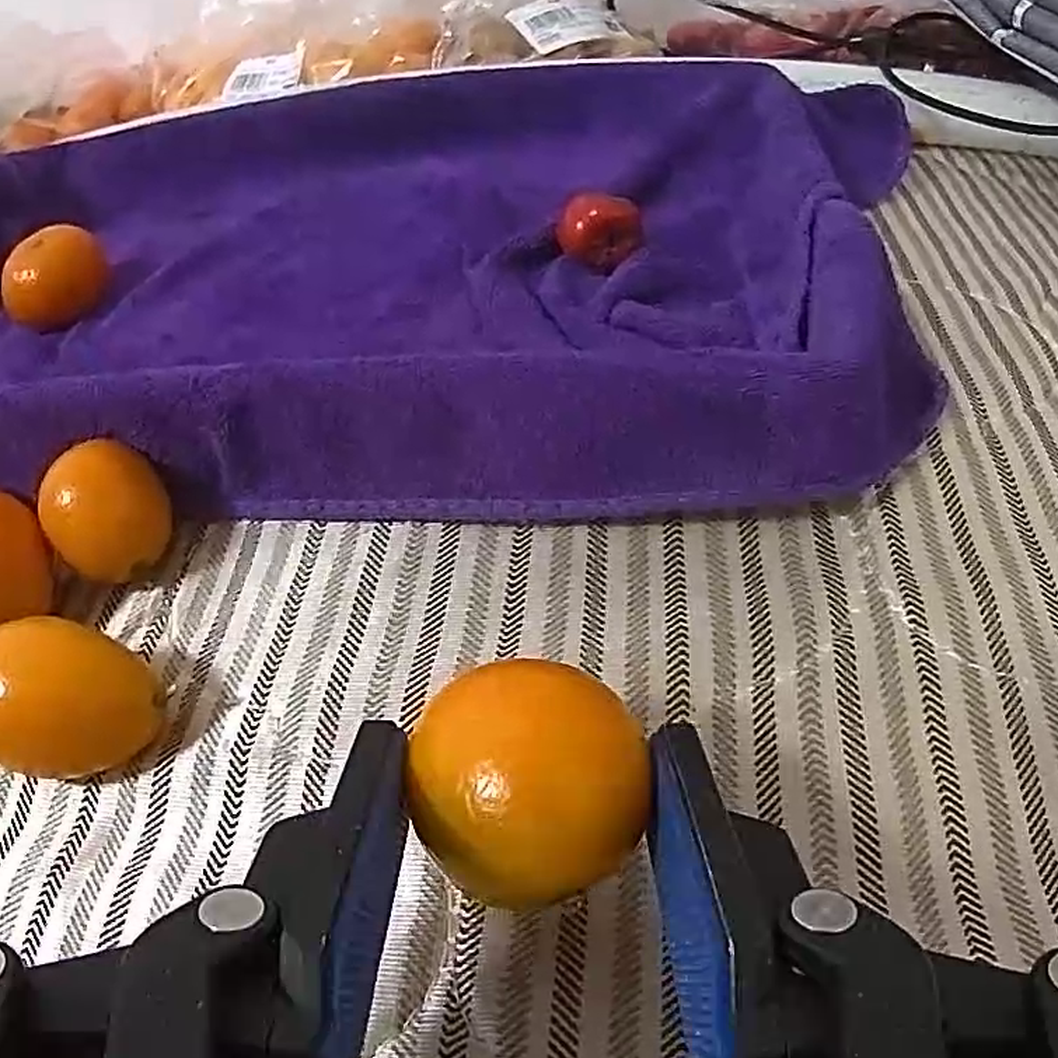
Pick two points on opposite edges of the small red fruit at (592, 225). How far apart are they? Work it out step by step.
Actual size ~ 2.4 cm
Edge pixels: (562, 210), (638, 248)
Size in the image = sqrt((638 - 562)**2 + (248 - 210)**2) = 85 px
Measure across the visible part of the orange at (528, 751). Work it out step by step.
Actual size ~ 3.3 cm
Edge pixels: (528, 659), (528, 907)
Size in the image = 907 - 659 = 248 px
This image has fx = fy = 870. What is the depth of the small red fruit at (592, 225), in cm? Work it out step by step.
Depth = focal length * actual size / size in the image = 870 * 2.4 / 85 = 24.6 cm
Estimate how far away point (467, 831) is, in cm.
10.2
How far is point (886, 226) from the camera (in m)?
0.264
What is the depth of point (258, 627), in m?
0.174
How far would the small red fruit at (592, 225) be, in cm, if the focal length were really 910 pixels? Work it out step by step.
Depth = focal length * actual size / size in the image = 910 * 2.4 / 85 = 25.7 cm
